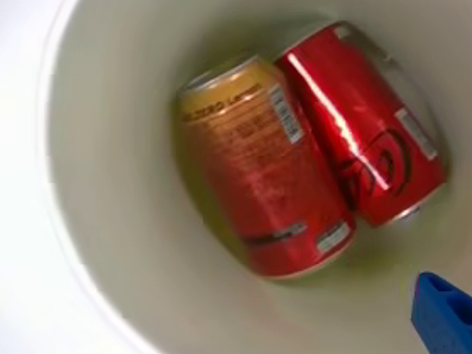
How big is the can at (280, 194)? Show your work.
Real size ≈ 12.0 cm
Edge pixels: (214, 70), (318, 266)
Size in pixels = sqrt((318 - 214)^2 + (266 - 70)^2) = 222 px
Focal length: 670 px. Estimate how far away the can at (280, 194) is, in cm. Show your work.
Depth = focal length * real size / size in pixels = 670 * 12.0 / 222 = 36.2 cm
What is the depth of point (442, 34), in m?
0.34
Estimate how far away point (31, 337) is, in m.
0.48
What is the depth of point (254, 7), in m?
0.38
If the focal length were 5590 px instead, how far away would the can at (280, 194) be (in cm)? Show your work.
Depth = focal length * real size / size in pixels = 5590 * 12.0 / 222 = 302.2 cm
